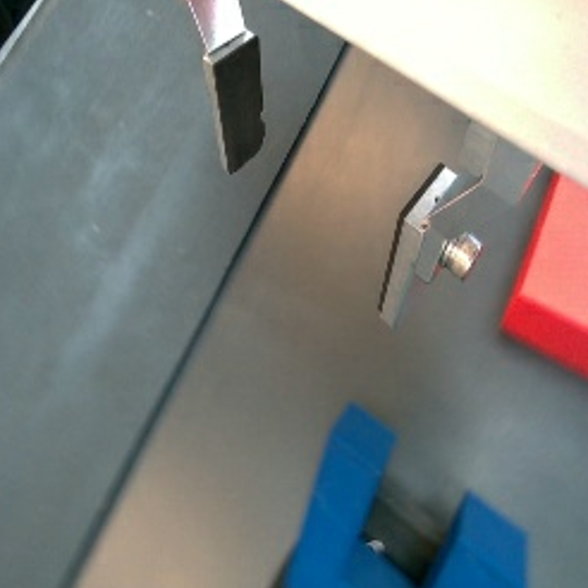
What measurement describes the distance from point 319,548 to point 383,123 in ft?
0.93

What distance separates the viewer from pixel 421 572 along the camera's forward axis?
23.9cm

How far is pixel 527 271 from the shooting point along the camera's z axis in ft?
0.79

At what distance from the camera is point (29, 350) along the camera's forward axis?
283mm

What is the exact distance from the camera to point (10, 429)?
0.28 m

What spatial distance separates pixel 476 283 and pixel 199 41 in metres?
0.28

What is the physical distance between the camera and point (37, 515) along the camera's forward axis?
0.29 metres

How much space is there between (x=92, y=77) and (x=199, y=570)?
0.30 metres

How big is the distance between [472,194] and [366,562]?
19.5cm

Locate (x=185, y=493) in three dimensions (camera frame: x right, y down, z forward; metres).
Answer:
(-0.088, 0.122, 0.300)

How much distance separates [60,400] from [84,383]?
0.063 ft

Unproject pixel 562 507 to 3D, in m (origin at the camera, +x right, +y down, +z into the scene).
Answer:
(0.174, 0.104, 0.240)

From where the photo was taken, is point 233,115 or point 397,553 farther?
point 397,553

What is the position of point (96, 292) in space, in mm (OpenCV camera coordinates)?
(-160, -1, 301)

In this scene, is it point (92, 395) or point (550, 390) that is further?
point (92, 395)

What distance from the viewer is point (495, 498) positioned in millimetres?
250

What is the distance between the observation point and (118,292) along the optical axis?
30.7 cm

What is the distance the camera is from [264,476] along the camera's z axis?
0.949 ft

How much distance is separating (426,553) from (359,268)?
6.55 inches

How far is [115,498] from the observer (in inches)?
12.28

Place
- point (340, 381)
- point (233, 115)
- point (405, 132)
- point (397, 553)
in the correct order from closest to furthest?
point (233, 115) → point (397, 553) → point (340, 381) → point (405, 132)

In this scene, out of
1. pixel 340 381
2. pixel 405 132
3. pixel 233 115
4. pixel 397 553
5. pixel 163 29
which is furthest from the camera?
pixel 405 132
